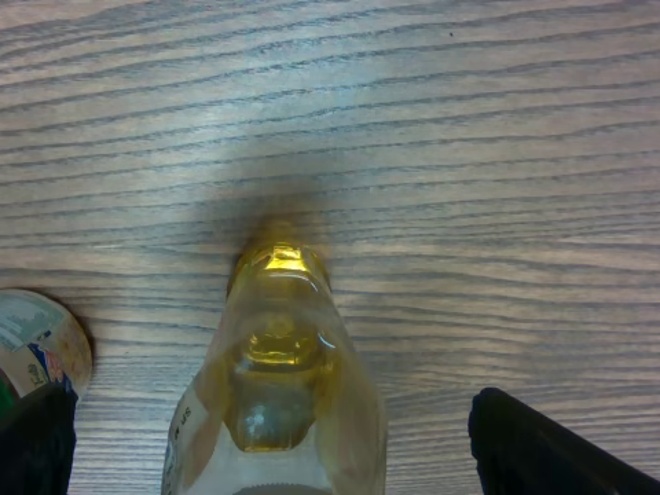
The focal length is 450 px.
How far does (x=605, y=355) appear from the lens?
0.742 ft

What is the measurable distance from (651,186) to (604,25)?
0.07 metres

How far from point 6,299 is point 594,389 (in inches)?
10.67

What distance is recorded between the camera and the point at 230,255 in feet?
0.65

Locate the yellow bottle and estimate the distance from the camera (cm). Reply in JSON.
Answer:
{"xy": [281, 371], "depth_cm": 8.2}

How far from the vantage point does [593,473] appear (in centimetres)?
6.5

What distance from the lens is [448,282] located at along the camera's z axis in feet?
0.69

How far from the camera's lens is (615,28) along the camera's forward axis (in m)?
0.20

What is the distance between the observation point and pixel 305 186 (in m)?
0.20

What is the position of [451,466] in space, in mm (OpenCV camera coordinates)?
(60, 109, 228)

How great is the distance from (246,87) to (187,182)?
0.157 feet

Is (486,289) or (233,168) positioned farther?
(486,289)

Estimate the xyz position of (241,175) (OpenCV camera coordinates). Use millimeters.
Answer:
(-39, -32, 192)

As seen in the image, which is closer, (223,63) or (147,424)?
(223,63)

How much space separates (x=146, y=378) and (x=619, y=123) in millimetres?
242

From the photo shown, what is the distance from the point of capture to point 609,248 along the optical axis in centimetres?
21.7

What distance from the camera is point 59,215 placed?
18.5cm
